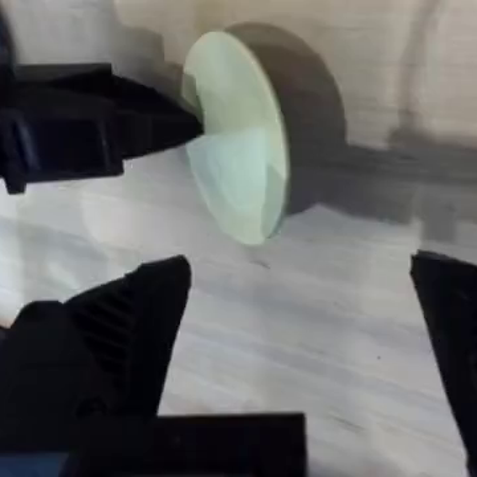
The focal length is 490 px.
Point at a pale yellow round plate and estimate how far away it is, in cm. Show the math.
Pixel: (240, 154)
Edge pixels: (229, 35), (244, 242)
Apparent size = √((244 − 229)² + (242 − 35)²) = 208 px
Real size ≈ 11.2 cm
Distance = focal length × real size / apparent size = 490 × 11.2 / 208 = 26.4 cm
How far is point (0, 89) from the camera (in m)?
0.236
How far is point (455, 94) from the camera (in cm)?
23.2
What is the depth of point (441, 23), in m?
0.221
